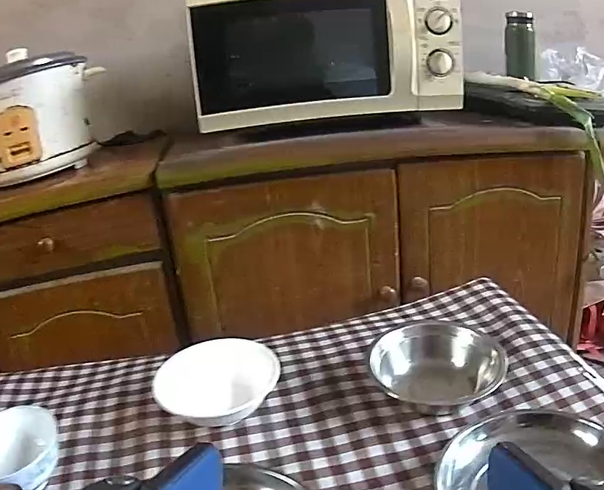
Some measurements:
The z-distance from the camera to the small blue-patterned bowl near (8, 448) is 54.8 cm.
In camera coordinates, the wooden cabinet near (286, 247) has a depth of 90.1 cm.
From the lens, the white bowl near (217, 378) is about 67.1 cm away.
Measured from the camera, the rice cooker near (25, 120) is 88.1 cm away.
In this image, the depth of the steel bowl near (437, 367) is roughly 66.1 cm.
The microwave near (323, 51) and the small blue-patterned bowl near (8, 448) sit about 75.7 cm from each other.
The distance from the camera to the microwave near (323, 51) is 87.9 cm.
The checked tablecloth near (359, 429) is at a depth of 58.8 cm.
